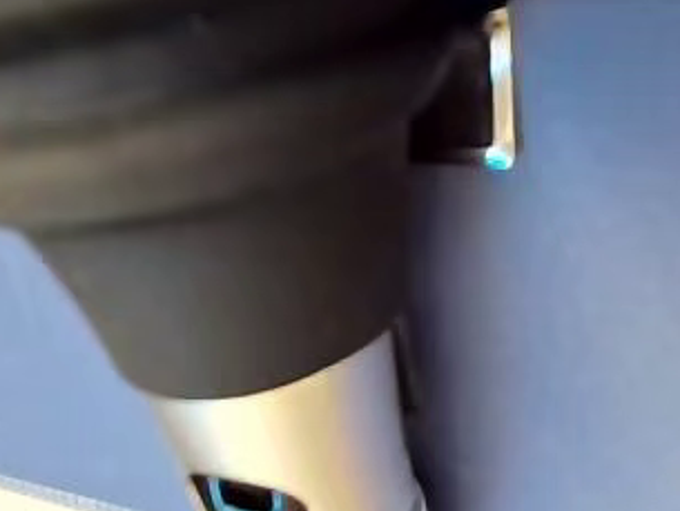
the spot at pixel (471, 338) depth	12 centimeters
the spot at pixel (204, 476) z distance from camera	9 centimeters
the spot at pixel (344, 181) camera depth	7 centimeters
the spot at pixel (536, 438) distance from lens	12 centimeters
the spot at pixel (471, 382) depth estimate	12 centimeters
